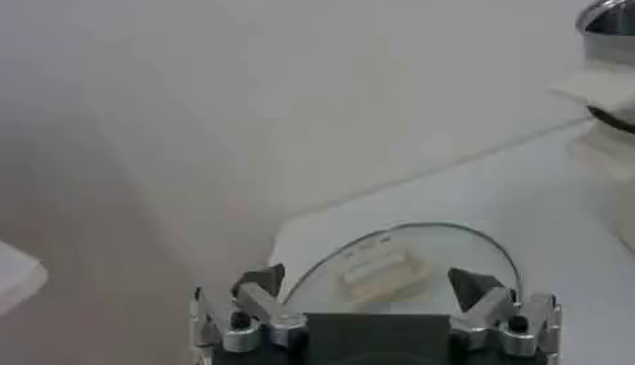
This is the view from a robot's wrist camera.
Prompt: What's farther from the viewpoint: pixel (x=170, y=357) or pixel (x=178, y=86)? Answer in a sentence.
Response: Pixel (x=170, y=357) is the more distant one.

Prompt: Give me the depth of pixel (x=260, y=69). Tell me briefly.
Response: Estimated at 26.1 inches.

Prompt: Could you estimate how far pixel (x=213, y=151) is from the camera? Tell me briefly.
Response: 28.7 inches from the camera.

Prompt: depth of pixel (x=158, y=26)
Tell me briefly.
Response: Looks like 25.4 inches.

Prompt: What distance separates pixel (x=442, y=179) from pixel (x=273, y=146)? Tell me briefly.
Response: Estimated: 11.2 inches.

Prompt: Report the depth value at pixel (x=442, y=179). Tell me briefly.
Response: Around 26.5 inches.

